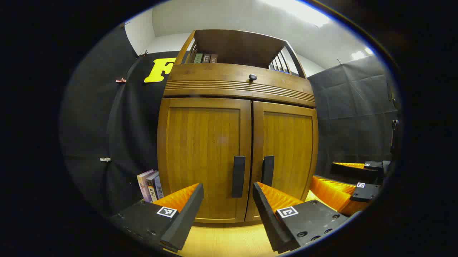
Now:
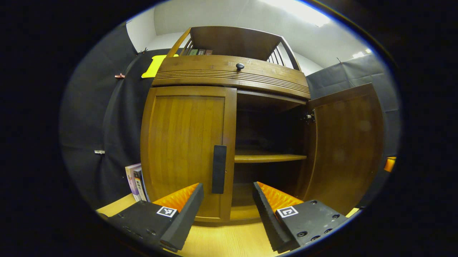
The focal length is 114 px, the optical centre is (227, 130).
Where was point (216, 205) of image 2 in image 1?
[233, 207]
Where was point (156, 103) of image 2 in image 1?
[171, 115]
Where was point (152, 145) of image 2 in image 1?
[170, 157]
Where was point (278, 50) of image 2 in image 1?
[282, 54]
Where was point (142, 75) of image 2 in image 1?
[145, 80]
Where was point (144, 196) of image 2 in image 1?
hidden
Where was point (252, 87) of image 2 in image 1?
[265, 98]
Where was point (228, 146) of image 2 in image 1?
[246, 156]
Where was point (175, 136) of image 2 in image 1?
[194, 148]
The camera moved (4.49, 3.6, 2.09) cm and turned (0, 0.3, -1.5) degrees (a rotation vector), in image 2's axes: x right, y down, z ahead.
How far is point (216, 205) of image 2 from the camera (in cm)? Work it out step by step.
Same point in image 1: (233, 207)
Lens distortion: too large to triangulate
Depth by eye ≈ 28.6 cm
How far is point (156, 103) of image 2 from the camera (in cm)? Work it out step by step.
Same point in image 1: (171, 115)
Lens distortion: too large to triangulate
Depth by eye ≈ 28.4 cm
